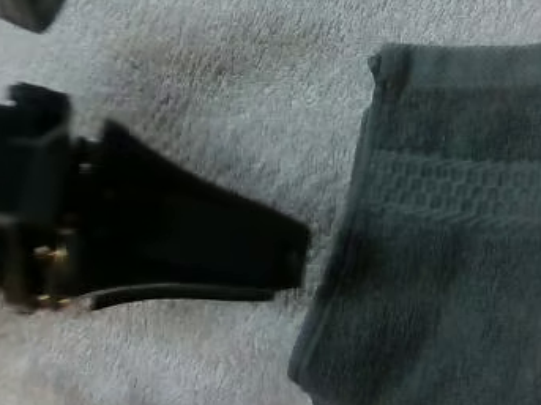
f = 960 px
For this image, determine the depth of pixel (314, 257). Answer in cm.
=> 41.2
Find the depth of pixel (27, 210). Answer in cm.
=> 27.3
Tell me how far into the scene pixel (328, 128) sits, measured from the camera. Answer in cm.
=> 42.9
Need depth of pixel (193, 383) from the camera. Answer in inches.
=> 16.8
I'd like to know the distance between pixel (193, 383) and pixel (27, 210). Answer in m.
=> 0.175
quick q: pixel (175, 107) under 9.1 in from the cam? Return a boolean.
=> False
